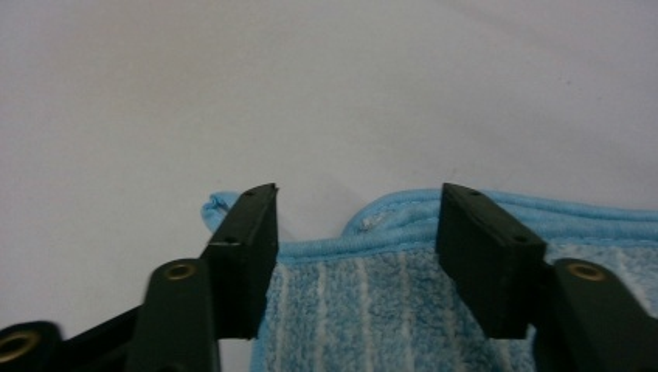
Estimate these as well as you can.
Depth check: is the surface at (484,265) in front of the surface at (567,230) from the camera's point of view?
yep
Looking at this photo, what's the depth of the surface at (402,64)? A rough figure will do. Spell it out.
eighteen centimetres
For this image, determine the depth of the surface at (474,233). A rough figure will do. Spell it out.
eight centimetres
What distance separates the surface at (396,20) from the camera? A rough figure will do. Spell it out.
twenty centimetres
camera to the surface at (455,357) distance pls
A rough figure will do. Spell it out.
nine centimetres
